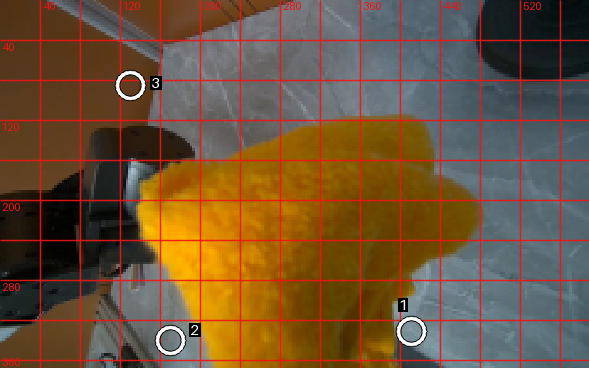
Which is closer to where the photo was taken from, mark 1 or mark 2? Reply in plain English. Mark 1 is in front.
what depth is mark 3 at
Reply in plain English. Depth: 25.2 inches.
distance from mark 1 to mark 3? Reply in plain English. About 33.2 inches.
